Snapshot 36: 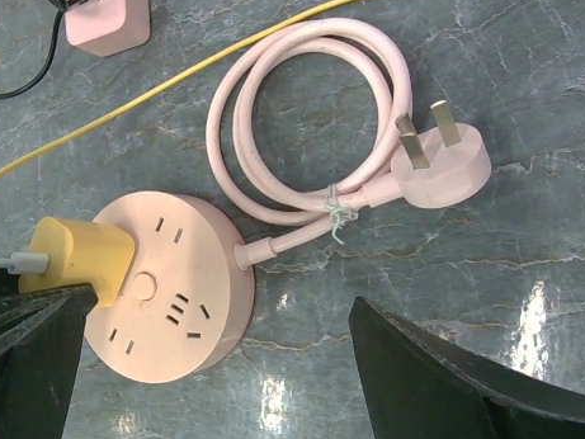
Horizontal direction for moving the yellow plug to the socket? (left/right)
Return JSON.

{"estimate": "right"}

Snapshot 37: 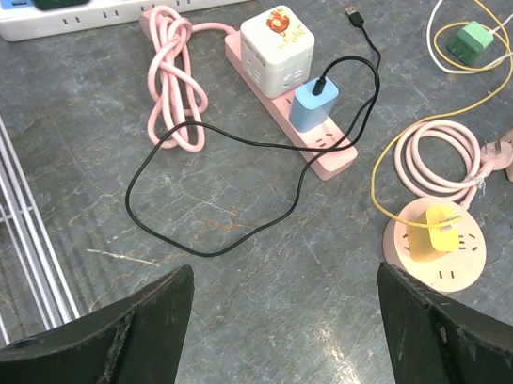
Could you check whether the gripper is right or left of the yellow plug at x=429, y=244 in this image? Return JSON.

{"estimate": "left"}

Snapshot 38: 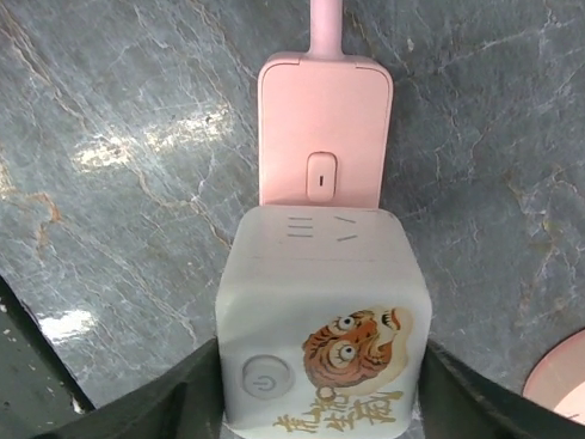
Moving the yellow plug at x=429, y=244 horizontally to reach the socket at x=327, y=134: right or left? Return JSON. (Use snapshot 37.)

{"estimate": "left"}

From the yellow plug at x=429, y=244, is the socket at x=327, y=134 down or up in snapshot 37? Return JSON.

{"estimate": "up"}

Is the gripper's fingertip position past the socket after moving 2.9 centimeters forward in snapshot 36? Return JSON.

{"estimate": false}

